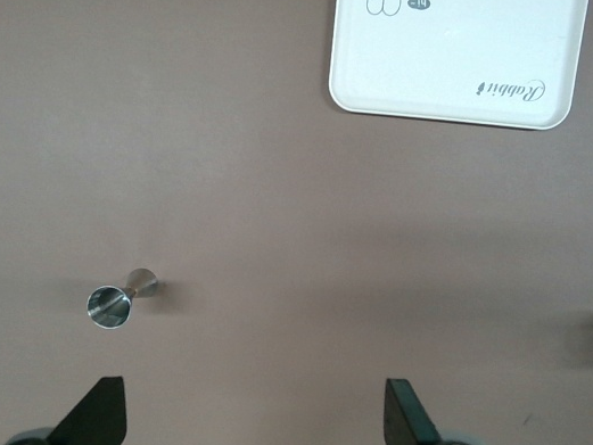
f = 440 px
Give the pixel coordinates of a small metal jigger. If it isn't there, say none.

(117, 301)

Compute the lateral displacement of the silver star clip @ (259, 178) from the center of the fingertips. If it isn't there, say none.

none

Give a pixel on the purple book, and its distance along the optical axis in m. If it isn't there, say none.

none

